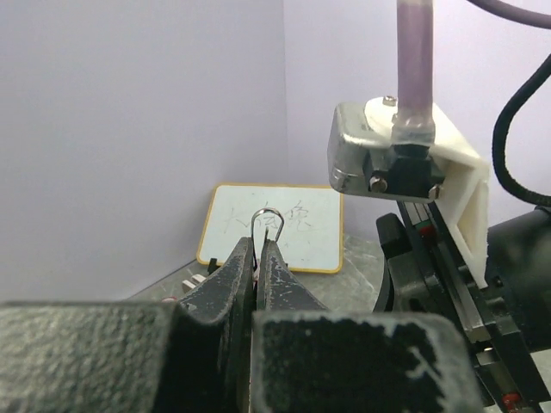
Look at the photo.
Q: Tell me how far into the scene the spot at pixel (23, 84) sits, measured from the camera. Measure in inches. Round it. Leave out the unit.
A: 18
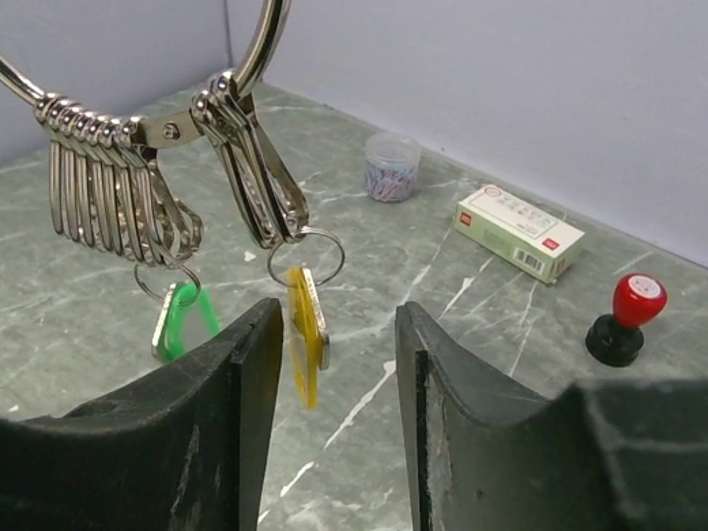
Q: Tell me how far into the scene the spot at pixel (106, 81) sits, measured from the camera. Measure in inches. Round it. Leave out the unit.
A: 27
